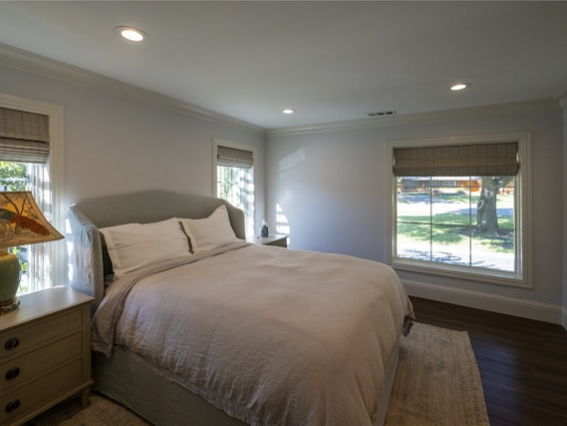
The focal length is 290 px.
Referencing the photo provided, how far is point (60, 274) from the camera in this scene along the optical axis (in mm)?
2385

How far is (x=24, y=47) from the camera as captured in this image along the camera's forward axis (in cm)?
206

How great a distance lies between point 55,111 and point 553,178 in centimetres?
479

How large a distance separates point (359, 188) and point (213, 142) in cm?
207

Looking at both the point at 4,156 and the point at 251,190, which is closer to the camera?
the point at 4,156

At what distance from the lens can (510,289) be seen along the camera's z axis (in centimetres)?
334

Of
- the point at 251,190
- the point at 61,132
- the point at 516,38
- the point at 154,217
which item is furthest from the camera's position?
the point at 251,190

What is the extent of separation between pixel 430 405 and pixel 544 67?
2.71 meters

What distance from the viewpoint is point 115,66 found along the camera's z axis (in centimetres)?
235

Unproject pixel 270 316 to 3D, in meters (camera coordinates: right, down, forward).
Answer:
(-0.06, 0.51, 1.45)

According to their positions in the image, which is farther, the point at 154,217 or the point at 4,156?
the point at 154,217

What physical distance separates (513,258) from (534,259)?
227 mm

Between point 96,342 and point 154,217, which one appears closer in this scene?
point 96,342

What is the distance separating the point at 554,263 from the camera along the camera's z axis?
3120mm

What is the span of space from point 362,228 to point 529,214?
1880 millimetres

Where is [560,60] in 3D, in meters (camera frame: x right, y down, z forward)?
(2.10, -1.15, 2.17)

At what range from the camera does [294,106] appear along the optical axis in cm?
340

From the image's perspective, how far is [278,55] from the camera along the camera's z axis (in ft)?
7.02

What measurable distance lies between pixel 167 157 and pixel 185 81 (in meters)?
0.90

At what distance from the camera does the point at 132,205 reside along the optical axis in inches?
109

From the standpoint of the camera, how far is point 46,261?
2346mm

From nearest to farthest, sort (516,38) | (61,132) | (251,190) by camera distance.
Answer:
1. (516,38)
2. (61,132)
3. (251,190)

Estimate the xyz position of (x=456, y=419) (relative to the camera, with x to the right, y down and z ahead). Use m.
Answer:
(1.09, 1.29, 1.81)
